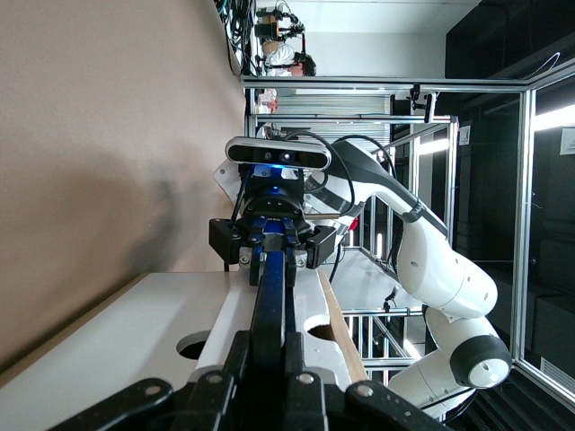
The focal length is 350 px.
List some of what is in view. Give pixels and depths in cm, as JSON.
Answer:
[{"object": "handle", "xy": [269, 296], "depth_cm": 17.5}]

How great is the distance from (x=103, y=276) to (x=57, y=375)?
0.422ft

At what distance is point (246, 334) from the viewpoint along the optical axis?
155 millimetres

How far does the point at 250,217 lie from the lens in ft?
1.15

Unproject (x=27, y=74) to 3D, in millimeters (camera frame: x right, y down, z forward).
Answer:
(-168, -93, 221)

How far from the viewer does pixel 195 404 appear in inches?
3.82

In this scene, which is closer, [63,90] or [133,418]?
[133,418]

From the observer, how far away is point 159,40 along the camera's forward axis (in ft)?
1.50

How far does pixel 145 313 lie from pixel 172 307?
0.073 feet

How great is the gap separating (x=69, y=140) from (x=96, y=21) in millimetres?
119

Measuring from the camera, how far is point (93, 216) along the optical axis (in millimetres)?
299

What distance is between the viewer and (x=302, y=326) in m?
0.21

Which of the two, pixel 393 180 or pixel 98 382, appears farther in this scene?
pixel 393 180

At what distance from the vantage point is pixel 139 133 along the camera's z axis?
0.40 m

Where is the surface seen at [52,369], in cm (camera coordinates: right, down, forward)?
(-14.2, 8.9, 20.6)

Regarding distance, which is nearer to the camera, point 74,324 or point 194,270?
point 74,324

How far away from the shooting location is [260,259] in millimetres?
278

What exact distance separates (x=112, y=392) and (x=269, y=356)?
4.12 inches
